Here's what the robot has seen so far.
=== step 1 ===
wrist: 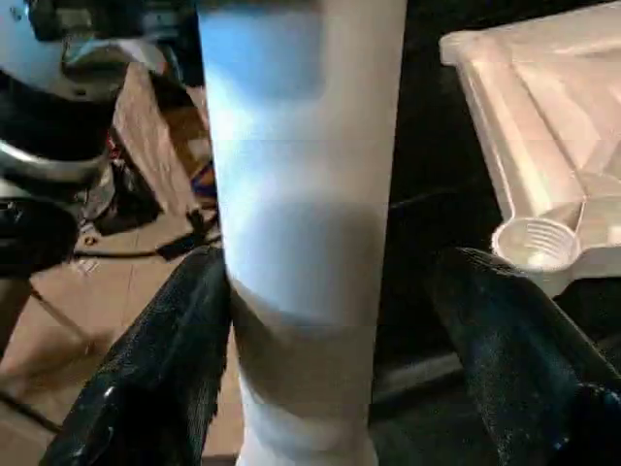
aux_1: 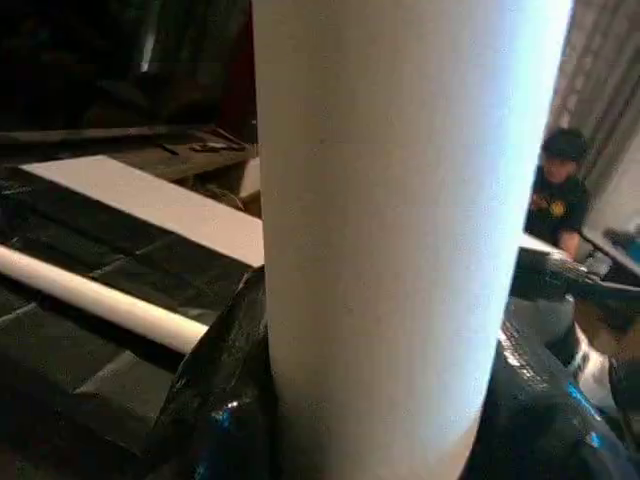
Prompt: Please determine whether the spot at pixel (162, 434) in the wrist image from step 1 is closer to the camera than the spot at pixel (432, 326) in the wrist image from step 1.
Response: yes

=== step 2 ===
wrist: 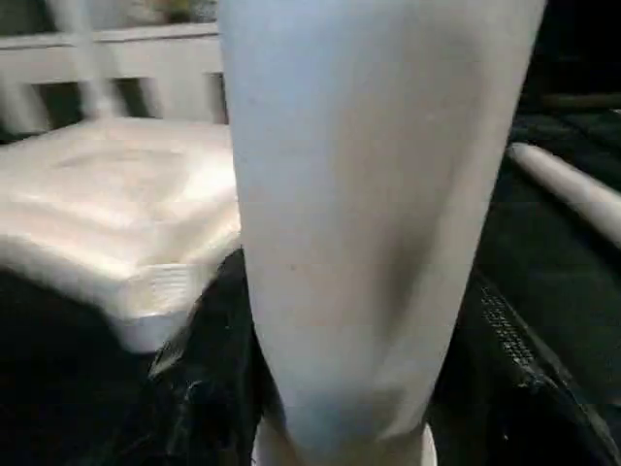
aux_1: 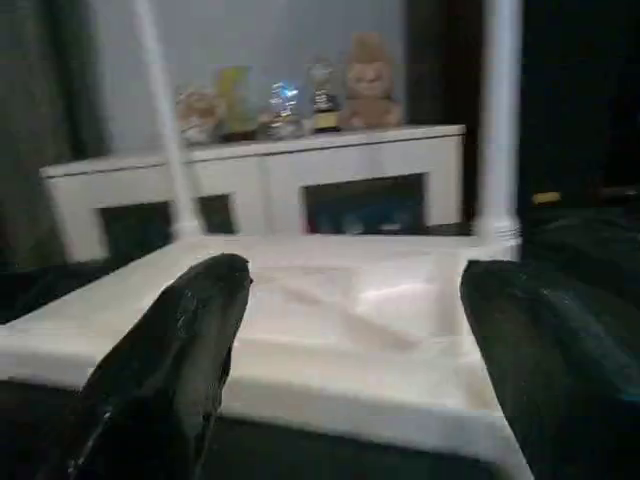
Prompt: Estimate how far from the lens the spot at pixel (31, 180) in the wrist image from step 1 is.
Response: 23.7 cm

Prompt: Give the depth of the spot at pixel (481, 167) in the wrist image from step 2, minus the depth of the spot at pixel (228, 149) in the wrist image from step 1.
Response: -2.5 cm

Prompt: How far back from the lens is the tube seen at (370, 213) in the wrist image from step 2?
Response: 5.0 cm

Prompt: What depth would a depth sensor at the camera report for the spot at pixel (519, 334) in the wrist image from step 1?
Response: 6.8 cm

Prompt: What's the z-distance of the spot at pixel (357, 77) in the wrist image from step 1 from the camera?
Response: 6.7 cm

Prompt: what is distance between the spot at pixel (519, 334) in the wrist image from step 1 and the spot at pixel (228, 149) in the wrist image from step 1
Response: 6.5 cm

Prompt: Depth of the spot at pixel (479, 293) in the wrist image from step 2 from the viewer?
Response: 7.3 cm

